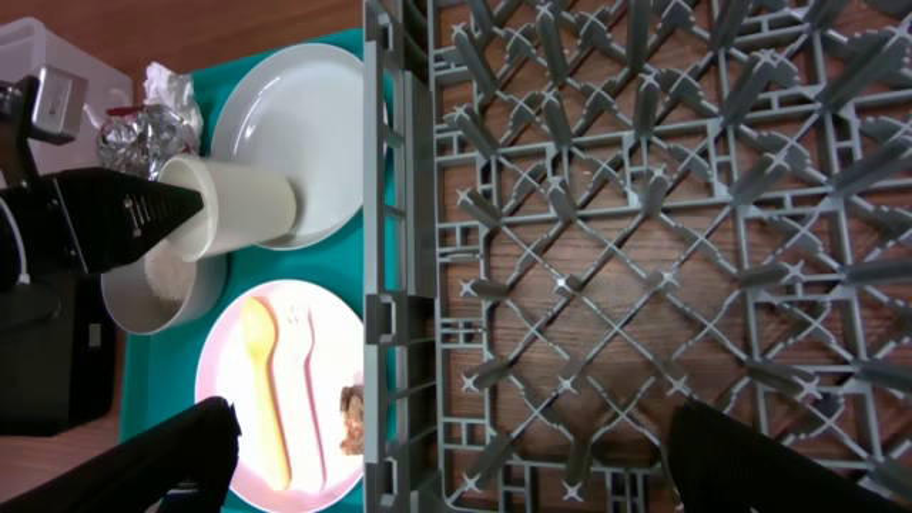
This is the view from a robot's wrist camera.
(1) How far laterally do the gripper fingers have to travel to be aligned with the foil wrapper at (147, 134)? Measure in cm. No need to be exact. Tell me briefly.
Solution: 27 centimetres to the left or so.
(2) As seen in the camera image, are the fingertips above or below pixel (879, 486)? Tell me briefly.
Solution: The fingertips appear above pixel (879, 486) in the camera image.
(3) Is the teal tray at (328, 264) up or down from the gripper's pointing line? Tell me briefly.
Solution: Move the gripper down.
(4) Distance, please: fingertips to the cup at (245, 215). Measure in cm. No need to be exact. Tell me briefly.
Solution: I estimate 31 centimetres.
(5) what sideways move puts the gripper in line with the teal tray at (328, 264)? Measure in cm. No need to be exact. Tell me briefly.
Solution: Close to 11 centimetres to the left.
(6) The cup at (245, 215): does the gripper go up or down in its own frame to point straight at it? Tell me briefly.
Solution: Shift down.
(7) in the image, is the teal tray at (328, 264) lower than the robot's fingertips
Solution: No.
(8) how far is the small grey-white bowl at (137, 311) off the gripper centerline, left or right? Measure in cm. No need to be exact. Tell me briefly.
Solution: My estimate is 30 centimetres to the left.
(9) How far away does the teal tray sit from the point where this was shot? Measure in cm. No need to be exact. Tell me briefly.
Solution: That's 40 centimetres.
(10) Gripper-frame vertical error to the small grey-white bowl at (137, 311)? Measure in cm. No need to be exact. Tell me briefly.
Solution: It's 16 centimetres down in the gripper's frame.
